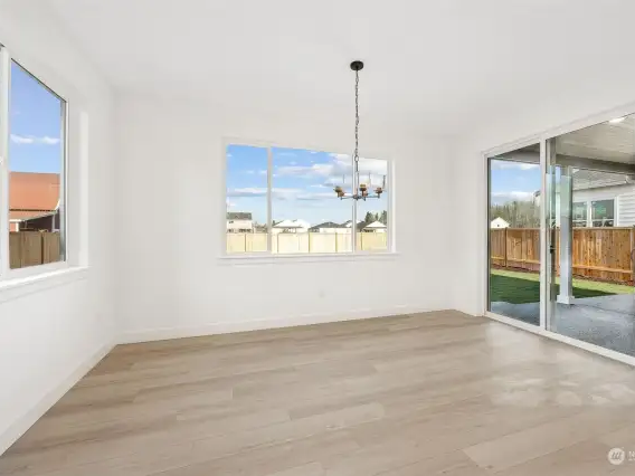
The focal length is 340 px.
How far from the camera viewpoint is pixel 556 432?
1992 millimetres

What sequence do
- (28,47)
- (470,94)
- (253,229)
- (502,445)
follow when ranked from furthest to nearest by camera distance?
1. (253,229)
2. (470,94)
3. (28,47)
4. (502,445)

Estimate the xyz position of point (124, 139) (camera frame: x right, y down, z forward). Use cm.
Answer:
(-208, -107, 383)

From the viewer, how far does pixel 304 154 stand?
4.62 m

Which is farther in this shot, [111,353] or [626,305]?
[626,305]

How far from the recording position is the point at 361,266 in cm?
478

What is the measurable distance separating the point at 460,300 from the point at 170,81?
4.67 metres

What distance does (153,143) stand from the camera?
391 centimetres

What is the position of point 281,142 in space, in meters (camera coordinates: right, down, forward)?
(-0.46, -1.22, 4.42)

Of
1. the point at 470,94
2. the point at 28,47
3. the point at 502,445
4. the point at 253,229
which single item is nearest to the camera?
the point at 502,445

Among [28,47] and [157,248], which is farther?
[157,248]

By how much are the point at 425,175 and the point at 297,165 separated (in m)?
1.95

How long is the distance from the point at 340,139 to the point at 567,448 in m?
3.90

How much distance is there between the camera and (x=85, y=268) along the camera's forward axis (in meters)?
3.06

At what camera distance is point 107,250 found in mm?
3628

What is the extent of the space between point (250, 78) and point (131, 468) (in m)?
3.19

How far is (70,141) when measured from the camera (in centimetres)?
309

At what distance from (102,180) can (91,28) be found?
1.37 metres

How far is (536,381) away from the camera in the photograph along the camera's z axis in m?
2.69

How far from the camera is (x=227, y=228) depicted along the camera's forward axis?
4.27 metres

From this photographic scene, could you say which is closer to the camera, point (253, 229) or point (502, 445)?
point (502, 445)

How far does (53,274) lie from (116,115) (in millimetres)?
2037

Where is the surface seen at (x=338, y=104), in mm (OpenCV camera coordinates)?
(250, -1579, 4055)
